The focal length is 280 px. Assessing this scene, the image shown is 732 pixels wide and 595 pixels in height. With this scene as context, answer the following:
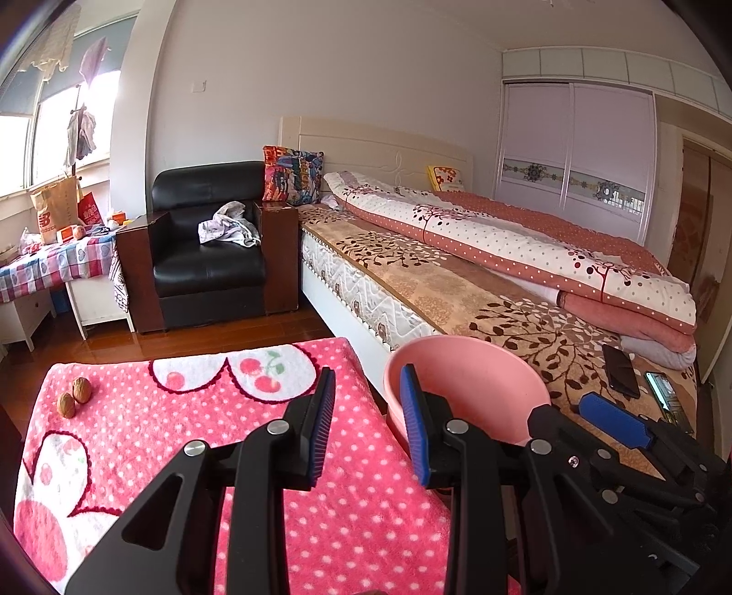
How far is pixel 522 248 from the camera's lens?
632mm

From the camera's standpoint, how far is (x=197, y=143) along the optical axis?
1387mm

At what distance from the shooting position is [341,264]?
99.1cm

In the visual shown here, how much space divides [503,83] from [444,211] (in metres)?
2.839

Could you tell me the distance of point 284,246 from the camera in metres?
1.294

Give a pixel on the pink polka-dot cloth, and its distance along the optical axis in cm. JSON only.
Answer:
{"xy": [183, 412], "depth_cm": 26.8}

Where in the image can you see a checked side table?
(51,261)

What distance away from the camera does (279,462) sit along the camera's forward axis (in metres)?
0.068

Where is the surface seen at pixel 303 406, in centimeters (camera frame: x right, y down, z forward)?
(-2.3, 3.7, 9.5)

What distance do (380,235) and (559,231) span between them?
3.518ft

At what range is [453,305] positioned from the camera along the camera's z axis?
586mm

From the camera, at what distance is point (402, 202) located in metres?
1.126

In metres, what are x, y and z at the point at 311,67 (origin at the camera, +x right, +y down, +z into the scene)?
(-0.398, -1.689, 1.487)

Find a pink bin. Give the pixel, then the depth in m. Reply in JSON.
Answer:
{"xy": [467, 375], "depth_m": 0.436}

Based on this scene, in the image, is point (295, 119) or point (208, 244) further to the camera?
point (295, 119)

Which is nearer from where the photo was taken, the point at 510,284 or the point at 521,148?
the point at 510,284

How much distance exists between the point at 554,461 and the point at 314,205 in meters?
1.764

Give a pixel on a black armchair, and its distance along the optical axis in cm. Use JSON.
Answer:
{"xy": [206, 256], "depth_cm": 115.8}

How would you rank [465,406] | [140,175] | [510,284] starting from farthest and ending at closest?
[140,175] > [510,284] > [465,406]

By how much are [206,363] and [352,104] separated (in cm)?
210.4

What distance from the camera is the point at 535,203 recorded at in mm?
2401
